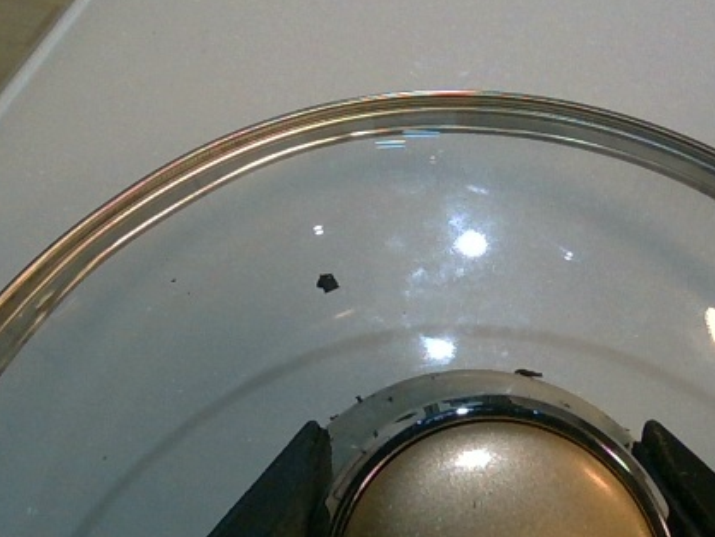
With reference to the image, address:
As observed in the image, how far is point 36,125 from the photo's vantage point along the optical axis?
26.8cm

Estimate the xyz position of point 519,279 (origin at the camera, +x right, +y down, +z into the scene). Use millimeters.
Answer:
(46, 3, 192)

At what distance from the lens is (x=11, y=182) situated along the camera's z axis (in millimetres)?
255

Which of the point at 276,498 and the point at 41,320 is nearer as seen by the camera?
the point at 276,498

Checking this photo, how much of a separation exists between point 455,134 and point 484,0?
136mm

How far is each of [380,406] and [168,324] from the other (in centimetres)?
10.8

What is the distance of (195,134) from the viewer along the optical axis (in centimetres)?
25.9

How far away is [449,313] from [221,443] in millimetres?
74

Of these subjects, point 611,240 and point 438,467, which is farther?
point 611,240

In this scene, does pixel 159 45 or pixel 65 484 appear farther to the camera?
pixel 159 45

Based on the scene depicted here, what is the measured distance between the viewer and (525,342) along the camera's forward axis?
18.9cm

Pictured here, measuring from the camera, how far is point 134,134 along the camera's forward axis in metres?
0.262

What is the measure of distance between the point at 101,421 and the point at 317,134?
9.3cm

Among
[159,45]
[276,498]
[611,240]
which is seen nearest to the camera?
[276,498]

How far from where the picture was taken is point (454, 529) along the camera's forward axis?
77 mm

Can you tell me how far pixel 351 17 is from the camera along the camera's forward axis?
0.286 meters

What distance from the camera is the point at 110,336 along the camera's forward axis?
17.9 cm

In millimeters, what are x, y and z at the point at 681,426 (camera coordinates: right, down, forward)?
(86, 42, 172)

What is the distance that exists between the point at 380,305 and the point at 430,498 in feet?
0.399

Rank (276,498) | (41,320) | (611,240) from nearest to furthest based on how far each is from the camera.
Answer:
1. (276,498)
2. (41,320)
3. (611,240)

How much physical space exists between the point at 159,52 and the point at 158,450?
6.65 inches

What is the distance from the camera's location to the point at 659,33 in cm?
26.9

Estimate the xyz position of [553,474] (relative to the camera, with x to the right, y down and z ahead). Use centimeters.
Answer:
(2.3, 2.5, 7.9)
